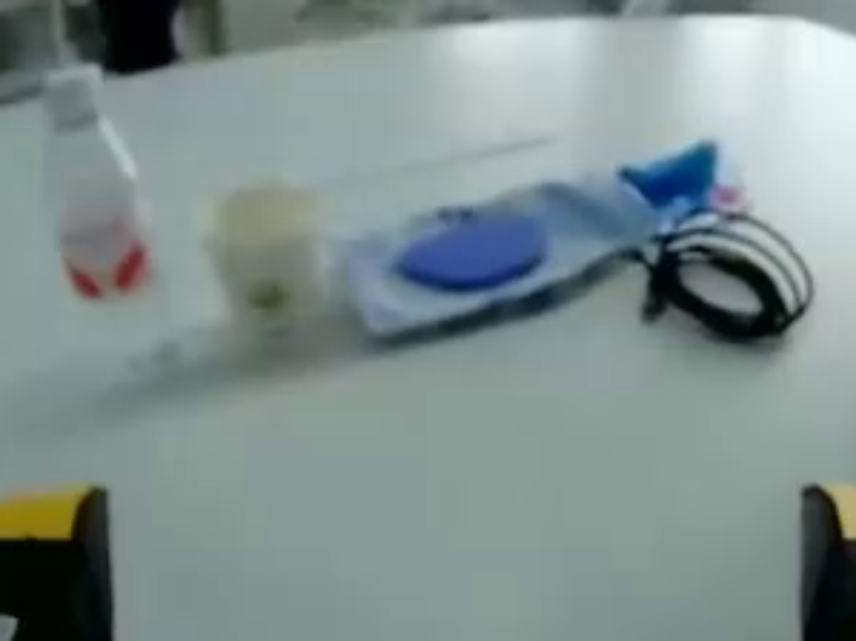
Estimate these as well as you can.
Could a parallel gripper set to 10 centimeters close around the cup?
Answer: yes
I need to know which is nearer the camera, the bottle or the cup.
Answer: the bottle
